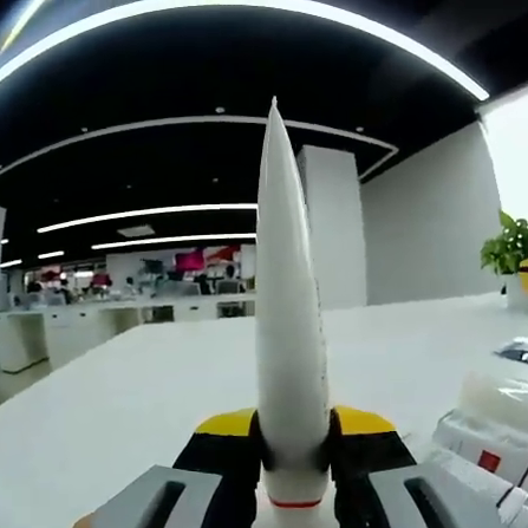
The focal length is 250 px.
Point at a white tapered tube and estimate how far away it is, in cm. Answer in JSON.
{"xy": [293, 391], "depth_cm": 8.2}
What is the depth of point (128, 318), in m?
2.432
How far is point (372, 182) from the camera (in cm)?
369.9
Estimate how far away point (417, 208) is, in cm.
286.1
